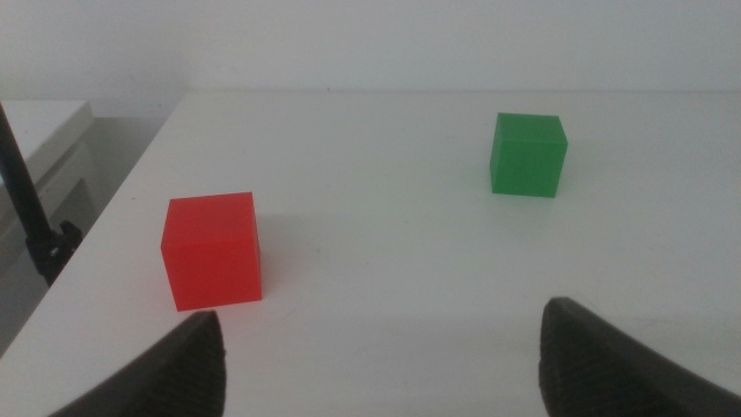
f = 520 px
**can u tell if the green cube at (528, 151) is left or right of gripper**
Right.

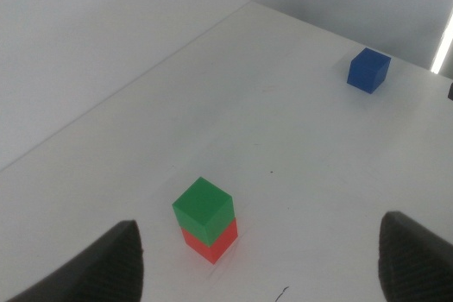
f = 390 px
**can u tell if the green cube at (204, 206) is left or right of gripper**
Left.

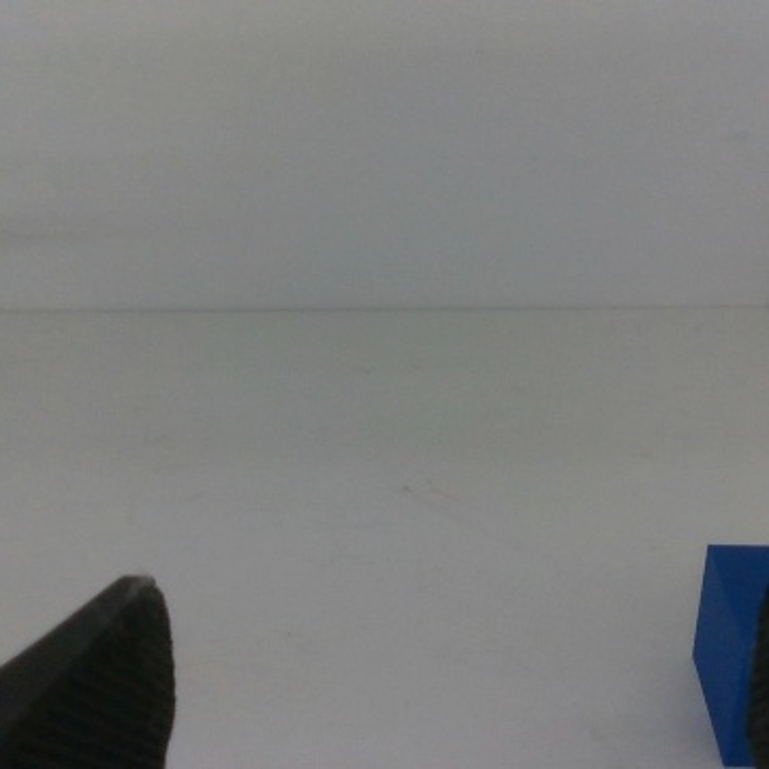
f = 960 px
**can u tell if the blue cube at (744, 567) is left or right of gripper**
Right.

